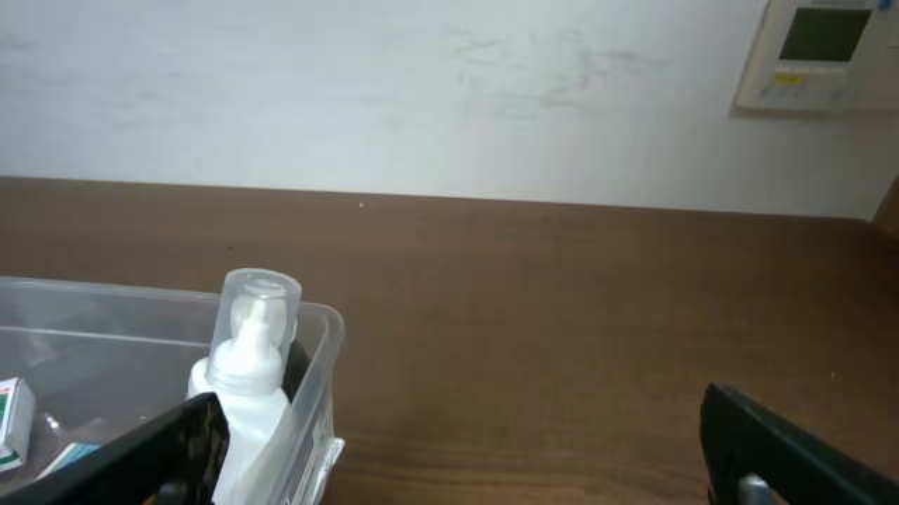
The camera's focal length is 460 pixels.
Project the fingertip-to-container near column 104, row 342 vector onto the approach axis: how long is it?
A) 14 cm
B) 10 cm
A)
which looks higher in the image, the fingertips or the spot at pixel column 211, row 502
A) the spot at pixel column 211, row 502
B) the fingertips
B)
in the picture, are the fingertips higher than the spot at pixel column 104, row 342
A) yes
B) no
B)
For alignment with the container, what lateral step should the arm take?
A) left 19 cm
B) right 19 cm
A)
